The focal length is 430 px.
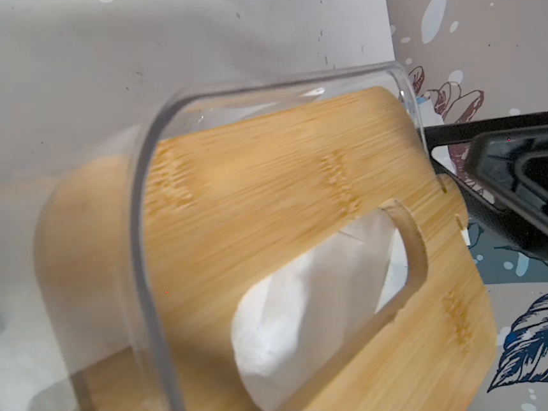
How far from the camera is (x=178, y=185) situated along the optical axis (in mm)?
96

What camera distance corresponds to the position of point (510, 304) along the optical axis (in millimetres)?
692

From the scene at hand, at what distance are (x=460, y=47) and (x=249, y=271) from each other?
2.239 ft

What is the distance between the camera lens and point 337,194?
0.14 metres

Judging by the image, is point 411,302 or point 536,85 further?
point 536,85

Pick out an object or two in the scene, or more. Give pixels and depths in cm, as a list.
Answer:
- bamboo lid [290, 187]: 12.6 cm

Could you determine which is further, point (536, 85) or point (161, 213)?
point (536, 85)

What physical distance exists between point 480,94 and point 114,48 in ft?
2.01

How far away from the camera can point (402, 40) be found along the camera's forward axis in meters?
0.73

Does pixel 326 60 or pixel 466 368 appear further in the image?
pixel 326 60

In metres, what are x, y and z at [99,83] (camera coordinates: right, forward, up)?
(-0.079, 0.180, 0.052)

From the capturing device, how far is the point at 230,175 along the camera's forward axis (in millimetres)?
110

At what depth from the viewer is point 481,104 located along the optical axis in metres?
0.69

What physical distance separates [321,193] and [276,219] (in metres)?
0.02

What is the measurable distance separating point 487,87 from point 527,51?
0.06m

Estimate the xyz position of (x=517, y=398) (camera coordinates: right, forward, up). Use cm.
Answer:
(31.6, 69.7, -24.5)

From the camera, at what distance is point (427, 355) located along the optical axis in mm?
157

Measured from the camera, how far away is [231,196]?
0.11 m
